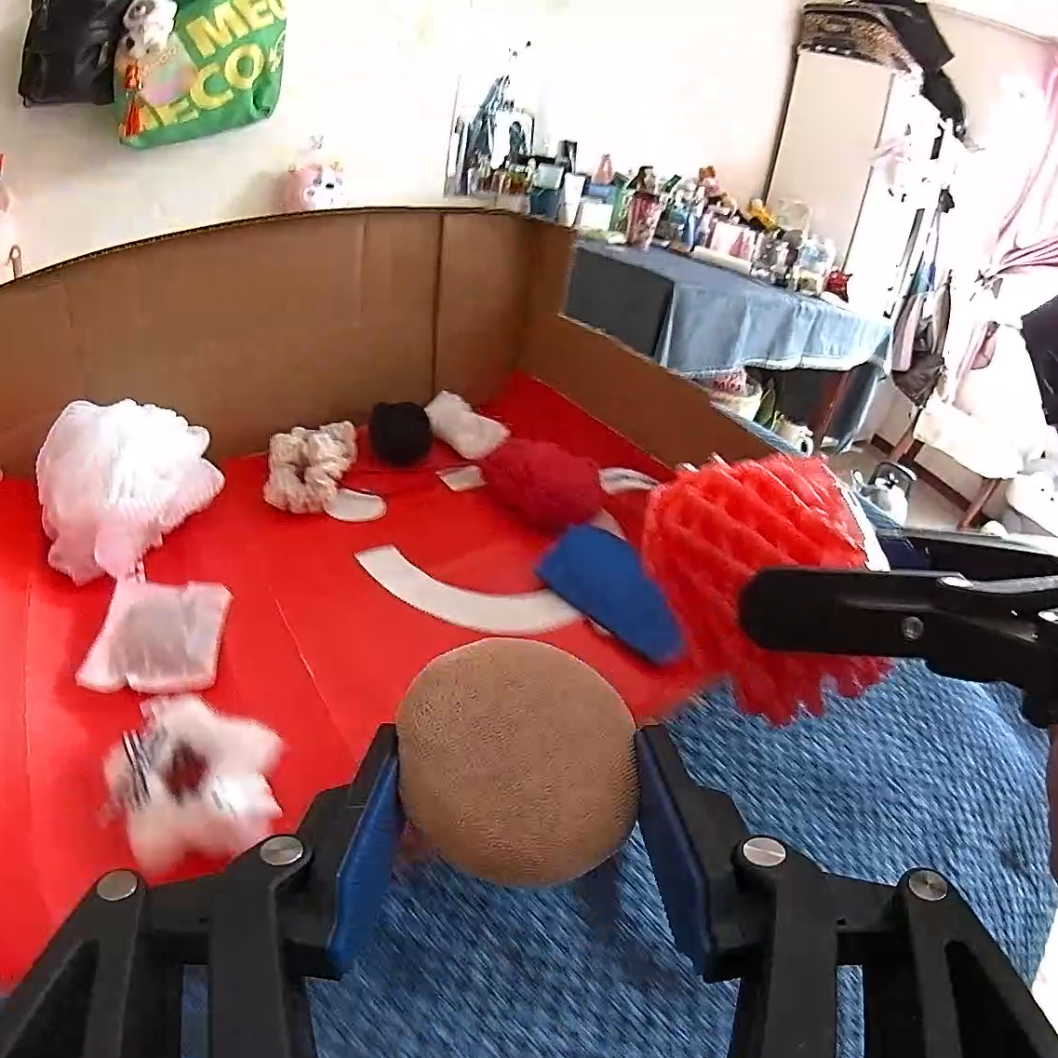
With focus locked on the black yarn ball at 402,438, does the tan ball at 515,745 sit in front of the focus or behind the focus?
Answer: in front of the focus
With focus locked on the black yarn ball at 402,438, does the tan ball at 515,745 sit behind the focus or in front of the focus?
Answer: in front of the focus
